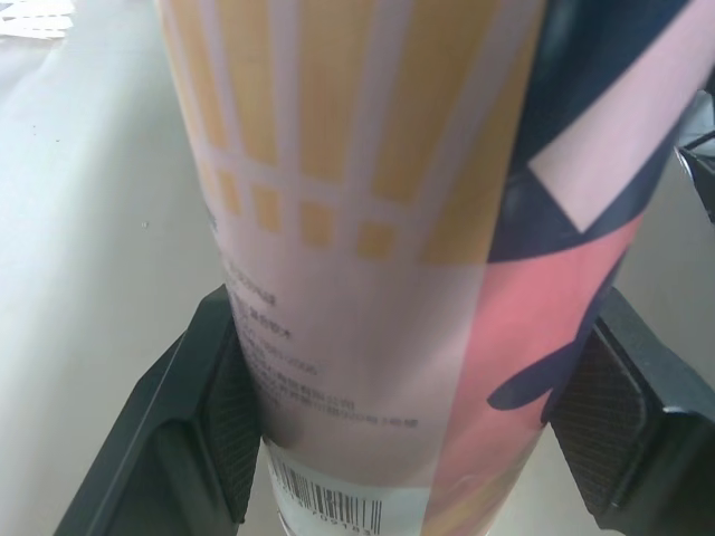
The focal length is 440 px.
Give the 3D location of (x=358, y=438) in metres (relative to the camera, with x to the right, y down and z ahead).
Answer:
(0.000, 0.022, 0.057)

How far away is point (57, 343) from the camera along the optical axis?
13.6cm

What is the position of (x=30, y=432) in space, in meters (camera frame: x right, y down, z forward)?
(-0.092, 0.046, 0.122)

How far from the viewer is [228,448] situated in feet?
0.204

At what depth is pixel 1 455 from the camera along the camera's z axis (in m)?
0.119

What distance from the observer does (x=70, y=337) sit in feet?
0.448

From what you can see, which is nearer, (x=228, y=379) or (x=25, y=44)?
(x=228, y=379)

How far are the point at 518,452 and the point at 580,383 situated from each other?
0.047ft

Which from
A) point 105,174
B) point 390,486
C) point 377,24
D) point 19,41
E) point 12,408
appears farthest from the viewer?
point 19,41

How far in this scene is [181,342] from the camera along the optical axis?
0.064 meters

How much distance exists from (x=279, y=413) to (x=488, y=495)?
0.036 meters

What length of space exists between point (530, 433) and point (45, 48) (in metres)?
0.261

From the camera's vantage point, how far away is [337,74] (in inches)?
1.64

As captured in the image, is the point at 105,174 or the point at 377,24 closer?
the point at 377,24

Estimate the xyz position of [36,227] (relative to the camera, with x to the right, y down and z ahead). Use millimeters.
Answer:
(-119, -15, 159)

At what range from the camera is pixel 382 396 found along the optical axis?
5.4 cm

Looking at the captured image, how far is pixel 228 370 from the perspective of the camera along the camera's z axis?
0.204 ft

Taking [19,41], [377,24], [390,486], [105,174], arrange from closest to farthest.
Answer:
[377,24]
[390,486]
[105,174]
[19,41]

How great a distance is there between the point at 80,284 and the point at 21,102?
0.350ft

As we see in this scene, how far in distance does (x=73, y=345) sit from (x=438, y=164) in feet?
0.451

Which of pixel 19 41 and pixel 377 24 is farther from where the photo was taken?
pixel 19 41

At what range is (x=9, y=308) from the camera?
0.468ft

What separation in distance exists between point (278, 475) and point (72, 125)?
0.181 m
